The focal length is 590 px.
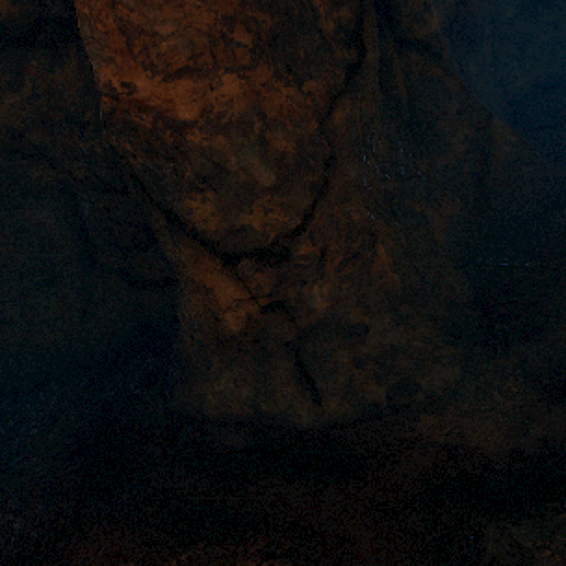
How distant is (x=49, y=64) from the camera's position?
16.9ft

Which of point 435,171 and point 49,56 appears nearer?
point 49,56

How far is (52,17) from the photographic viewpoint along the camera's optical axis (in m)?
4.89

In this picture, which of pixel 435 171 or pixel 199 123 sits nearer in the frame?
pixel 199 123

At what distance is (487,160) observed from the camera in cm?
641

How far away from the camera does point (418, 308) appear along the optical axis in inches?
164

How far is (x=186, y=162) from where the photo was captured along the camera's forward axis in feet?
12.8

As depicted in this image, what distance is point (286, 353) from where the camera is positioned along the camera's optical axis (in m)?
4.13

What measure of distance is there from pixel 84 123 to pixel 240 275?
2.21m

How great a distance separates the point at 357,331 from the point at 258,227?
3.12 ft

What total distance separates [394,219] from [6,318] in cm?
400

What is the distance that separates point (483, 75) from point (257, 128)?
6839 millimetres

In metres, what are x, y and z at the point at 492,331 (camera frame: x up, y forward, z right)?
(-0.36, 4.22, 1.39)

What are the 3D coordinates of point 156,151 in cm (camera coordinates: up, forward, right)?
(82, 400, -84)

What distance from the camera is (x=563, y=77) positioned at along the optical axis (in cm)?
1109

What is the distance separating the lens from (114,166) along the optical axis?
5.09 meters

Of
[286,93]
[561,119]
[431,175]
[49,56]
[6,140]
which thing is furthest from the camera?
[561,119]

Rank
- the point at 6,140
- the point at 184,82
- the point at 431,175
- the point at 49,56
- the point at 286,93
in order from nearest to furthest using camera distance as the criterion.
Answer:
1. the point at 184,82
2. the point at 286,93
3. the point at 49,56
4. the point at 6,140
5. the point at 431,175

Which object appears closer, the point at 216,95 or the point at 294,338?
the point at 216,95

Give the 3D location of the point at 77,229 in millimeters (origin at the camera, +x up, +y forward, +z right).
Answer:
(520, 6035, -2108)

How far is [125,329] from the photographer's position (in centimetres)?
602

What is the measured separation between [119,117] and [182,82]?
55cm

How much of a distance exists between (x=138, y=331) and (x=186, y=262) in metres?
2.25
